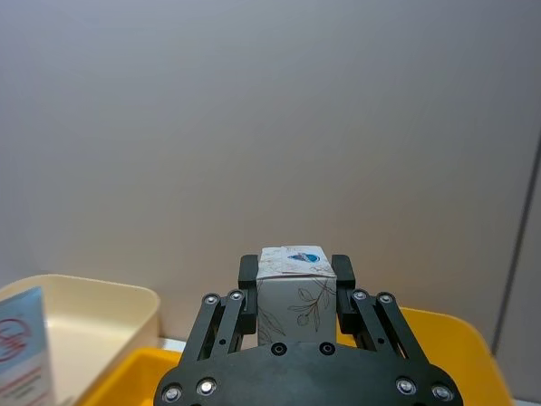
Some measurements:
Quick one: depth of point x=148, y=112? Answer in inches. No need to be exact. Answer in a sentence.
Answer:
In this image, the depth of point x=148, y=112 is roughly 18 in.
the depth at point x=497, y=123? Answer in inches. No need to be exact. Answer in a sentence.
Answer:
In camera coordinates, point x=497, y=123 has a depth of 14 in.
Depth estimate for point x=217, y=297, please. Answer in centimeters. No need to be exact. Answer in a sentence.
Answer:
Point x=217, y=297 lies at roughly 15 cm from the camera.
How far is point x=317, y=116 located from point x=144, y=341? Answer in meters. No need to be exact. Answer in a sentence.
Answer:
The segment joining point x=317, y=116 and point x=144, y=341 has a length of 0.36 m.
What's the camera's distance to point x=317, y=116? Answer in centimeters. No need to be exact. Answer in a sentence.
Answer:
Relative to the camera, point x=317, y=116 sits at a depth of 40 cm.
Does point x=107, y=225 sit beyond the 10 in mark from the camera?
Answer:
yes
